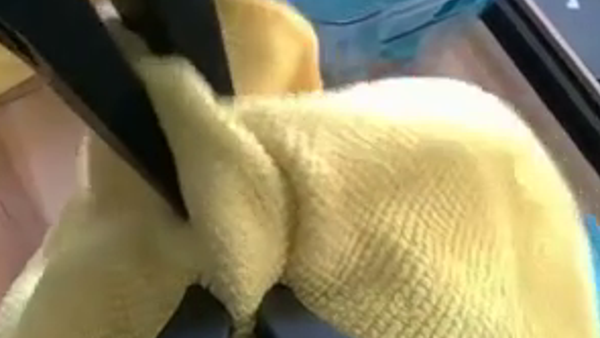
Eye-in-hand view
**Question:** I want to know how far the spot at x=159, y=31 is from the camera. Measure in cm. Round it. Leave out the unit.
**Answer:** 11

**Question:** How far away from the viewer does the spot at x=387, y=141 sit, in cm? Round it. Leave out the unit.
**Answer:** 11

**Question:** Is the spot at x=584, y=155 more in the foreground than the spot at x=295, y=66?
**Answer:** No

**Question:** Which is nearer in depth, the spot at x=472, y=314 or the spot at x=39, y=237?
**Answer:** spot at x=472, y=314

